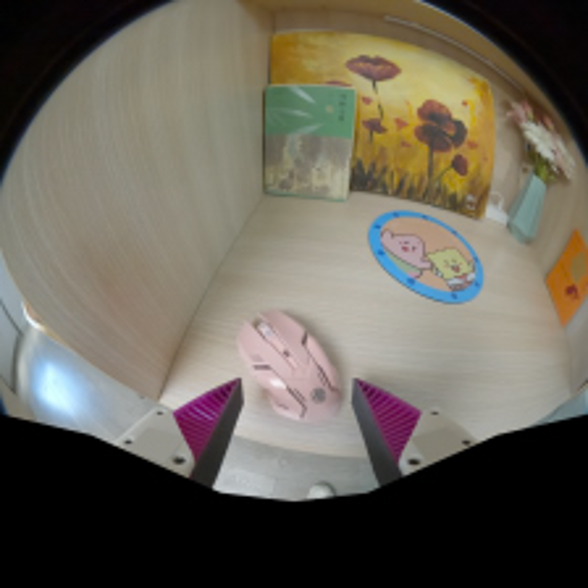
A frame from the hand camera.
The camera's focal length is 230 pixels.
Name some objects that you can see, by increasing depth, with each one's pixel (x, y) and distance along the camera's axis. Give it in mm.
pink computer mouse: [279, 353], 187 mm
round blue cartoon coaster: [423, 253], 315 mm
green book: [308, 127], 334 mm

